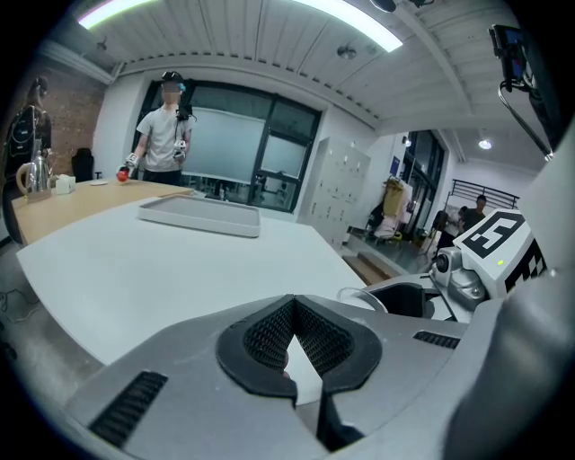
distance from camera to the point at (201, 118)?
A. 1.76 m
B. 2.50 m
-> A. 1.76 m
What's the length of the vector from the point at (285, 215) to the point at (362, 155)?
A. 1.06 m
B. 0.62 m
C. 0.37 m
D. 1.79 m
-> D. 1.79 m
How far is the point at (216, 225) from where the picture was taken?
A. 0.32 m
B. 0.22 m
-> A. 0.32 m
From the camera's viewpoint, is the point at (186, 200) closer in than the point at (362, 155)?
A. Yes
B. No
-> A. Yes
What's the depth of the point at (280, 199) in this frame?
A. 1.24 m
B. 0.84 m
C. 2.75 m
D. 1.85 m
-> C. 2.75 m
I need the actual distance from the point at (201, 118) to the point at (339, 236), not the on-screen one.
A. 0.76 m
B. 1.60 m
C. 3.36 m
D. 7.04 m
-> C. 3.36 m
